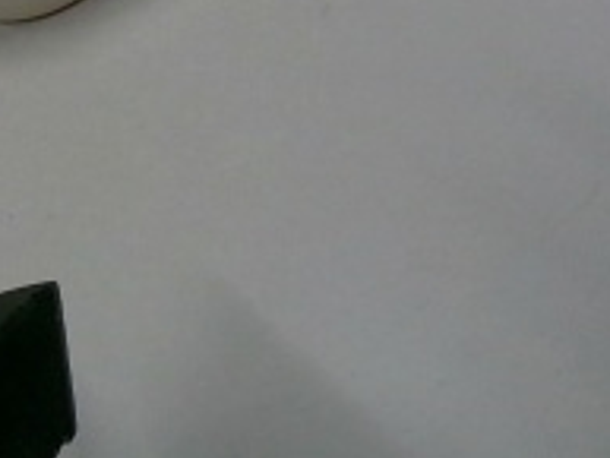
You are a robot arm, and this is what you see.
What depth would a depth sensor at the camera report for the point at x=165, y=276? 12.8 cm
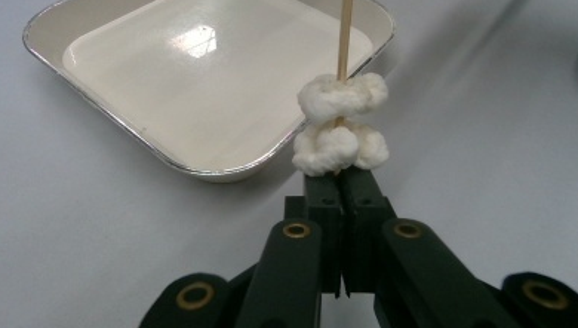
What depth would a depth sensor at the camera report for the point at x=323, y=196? 8.4 cm
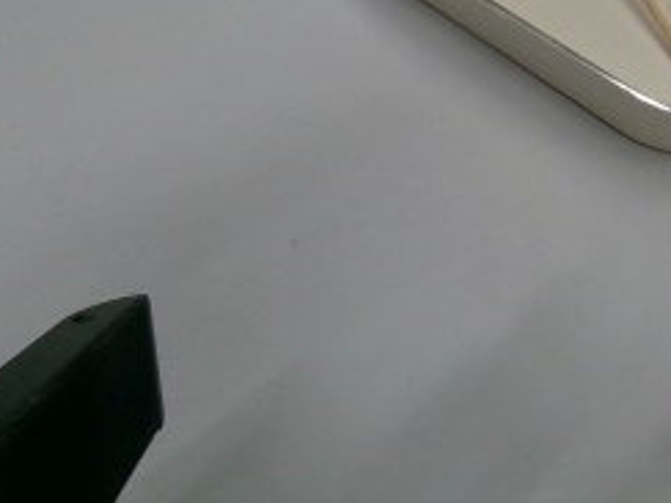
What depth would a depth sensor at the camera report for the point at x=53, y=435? 6.7 cm
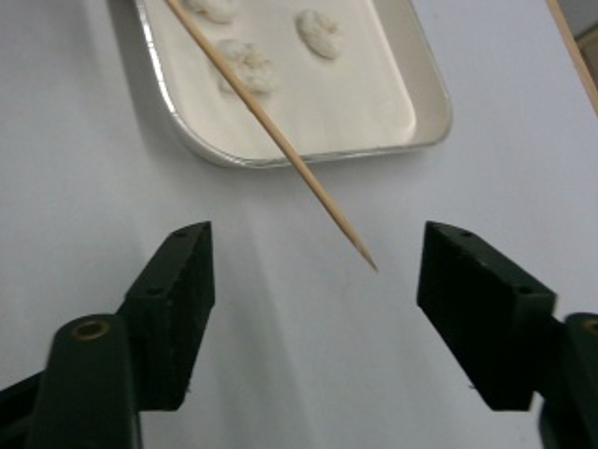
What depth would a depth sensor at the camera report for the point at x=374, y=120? 20.4 cm
